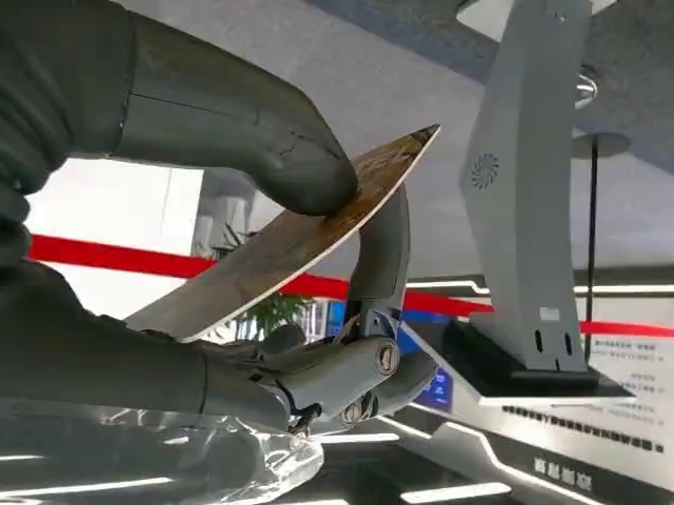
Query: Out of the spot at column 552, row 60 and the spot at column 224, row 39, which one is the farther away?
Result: The spot at column 224, row 39.
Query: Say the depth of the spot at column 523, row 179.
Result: ~107.3 centimeters.
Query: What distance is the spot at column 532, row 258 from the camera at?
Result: ~105.3 centimeters.
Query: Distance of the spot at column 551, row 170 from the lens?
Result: ~111.1 centimeters.
